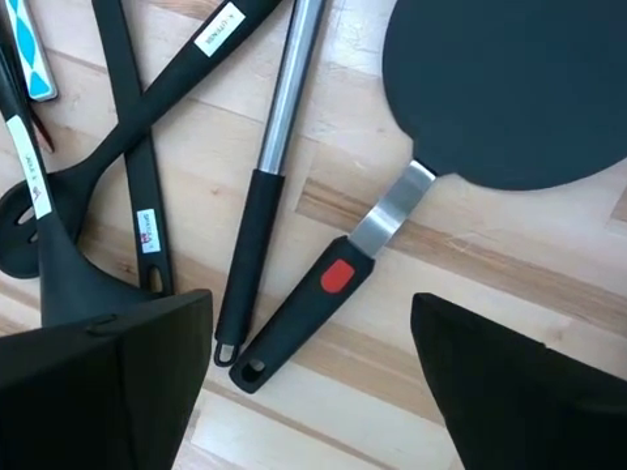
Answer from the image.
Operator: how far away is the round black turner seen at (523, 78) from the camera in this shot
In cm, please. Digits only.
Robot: 22.0
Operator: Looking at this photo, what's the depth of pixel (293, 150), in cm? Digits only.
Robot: 25.2
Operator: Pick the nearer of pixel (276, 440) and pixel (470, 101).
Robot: pixel (470, 101)
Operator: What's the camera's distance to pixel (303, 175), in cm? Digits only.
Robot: 25.3
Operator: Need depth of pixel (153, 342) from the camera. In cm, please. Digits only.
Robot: 7.3
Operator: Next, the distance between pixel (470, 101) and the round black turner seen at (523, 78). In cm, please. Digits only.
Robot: 2.5
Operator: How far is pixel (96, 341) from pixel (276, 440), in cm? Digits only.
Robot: 25.6
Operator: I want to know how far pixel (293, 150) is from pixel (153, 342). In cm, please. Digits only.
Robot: 19.2
